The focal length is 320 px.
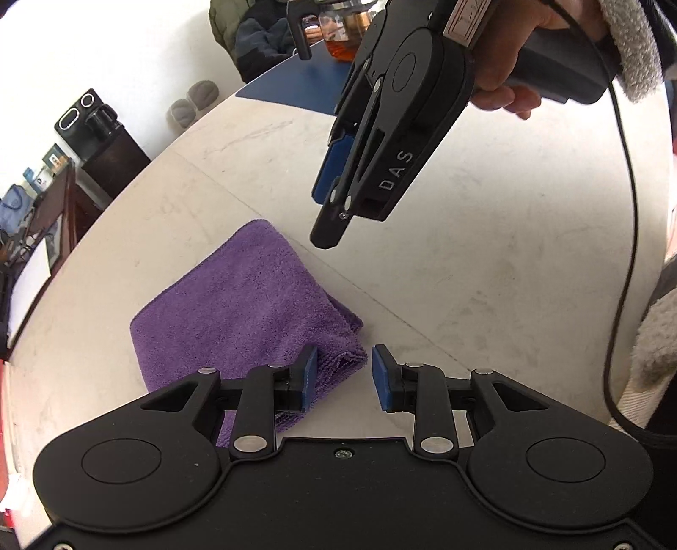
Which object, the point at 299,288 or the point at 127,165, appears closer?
the point at 299,288

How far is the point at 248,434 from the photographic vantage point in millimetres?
62

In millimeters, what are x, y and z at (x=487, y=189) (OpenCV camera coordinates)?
(123, -74, 243)

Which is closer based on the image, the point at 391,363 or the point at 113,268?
the point at 391,363

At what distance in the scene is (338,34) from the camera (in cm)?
40.7

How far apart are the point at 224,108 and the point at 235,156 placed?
20.1 cm

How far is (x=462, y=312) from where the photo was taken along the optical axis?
0.199 meters

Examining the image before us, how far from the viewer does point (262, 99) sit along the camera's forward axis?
1.504ft

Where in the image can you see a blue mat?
(297, 91)

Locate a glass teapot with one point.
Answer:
(343, 38)

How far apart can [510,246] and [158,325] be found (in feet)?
0.968

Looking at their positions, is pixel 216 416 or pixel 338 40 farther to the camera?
pixel 338 40

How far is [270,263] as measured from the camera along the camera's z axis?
235mm

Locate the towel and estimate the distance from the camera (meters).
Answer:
(245, 304), 0.223 meters

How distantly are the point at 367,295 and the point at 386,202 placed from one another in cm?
10.1

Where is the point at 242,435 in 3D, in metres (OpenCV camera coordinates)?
(-0.023, 0.036, 0.061)

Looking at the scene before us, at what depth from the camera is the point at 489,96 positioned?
0.390 ft

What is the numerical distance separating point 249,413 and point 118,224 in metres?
0.486

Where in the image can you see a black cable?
[635, 237]

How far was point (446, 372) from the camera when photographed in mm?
183

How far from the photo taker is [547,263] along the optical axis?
7.72 inches
